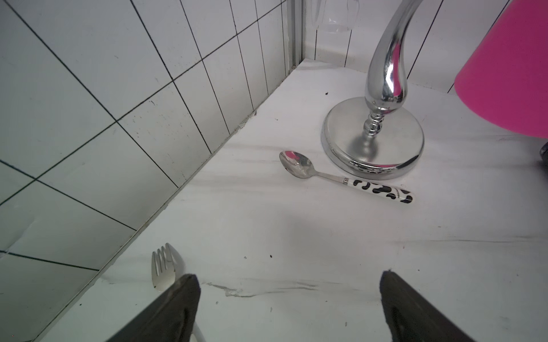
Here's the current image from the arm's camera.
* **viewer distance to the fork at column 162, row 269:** 8.7 inches
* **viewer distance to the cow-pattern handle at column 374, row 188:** 9.9 inches
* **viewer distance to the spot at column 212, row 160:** 12.4 inches
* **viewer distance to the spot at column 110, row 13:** 7.7 inches
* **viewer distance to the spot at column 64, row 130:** 7.8 inches
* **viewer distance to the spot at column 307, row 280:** 8.2 inches
